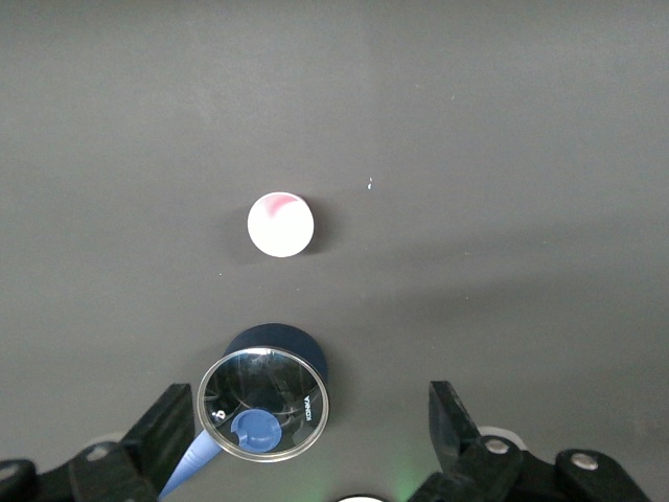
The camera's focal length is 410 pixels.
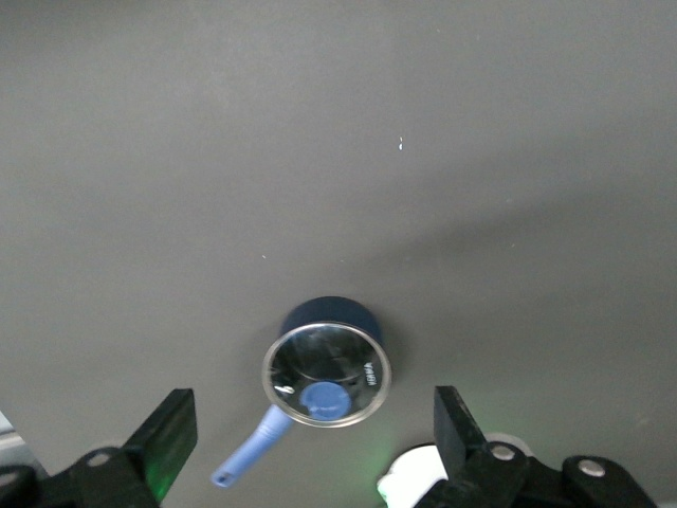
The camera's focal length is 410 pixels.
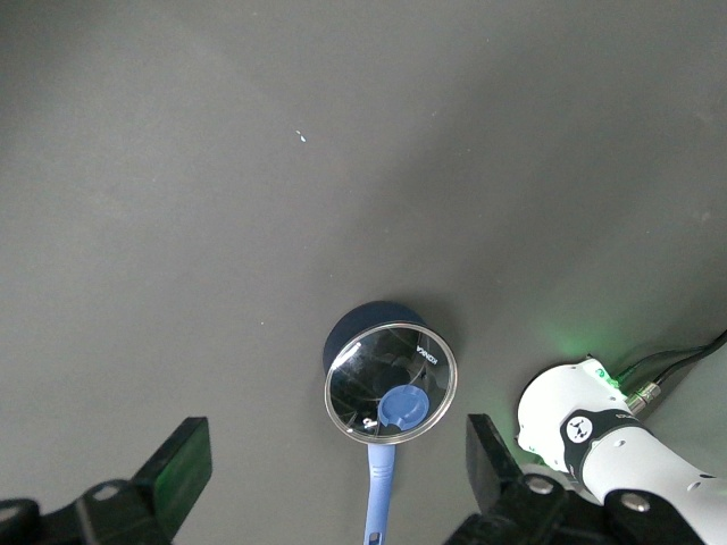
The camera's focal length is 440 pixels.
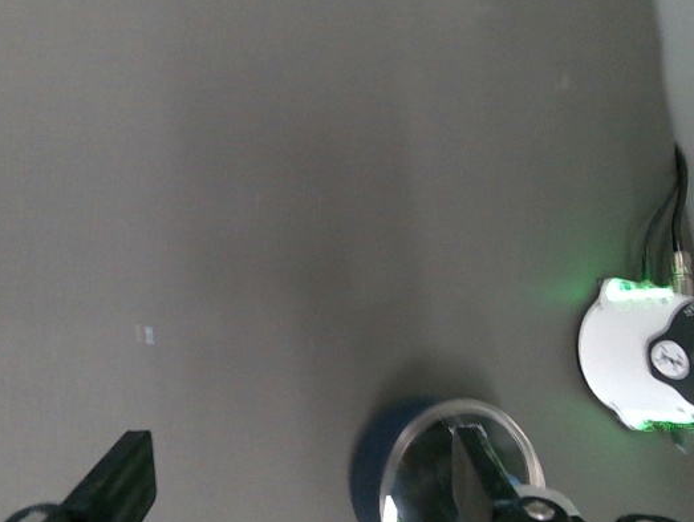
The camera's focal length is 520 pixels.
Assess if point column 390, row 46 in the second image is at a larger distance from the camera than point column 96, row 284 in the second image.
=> No.
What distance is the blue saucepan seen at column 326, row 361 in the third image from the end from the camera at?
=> 54.7 centimetres.
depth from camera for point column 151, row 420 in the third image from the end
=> It's roughly 12.5 centimetres from the lens.
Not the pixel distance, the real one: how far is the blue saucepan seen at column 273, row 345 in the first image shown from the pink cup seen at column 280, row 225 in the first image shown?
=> Looks like 15.5 centimetres.
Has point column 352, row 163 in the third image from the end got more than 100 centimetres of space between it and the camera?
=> No.
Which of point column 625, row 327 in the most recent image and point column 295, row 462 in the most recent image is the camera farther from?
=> Point column 625, row 327 in the most recent image, I'd say.
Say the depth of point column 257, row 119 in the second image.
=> It's roughly 51.4 centimetres from the lens.
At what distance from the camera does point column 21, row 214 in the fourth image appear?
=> Around 43.0 centimetres.
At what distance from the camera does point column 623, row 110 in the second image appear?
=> I'd say 50.2 centimetres.
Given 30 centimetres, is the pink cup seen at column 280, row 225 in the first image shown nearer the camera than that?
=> No.
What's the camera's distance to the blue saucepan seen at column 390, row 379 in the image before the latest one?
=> It's roughly 53.3 centimetres from the lens.
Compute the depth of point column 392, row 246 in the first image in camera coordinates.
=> I'd estimate 55.6 centimetres.
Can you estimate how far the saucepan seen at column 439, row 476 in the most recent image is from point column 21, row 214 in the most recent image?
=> About 43.1 centimetres, straight-line.
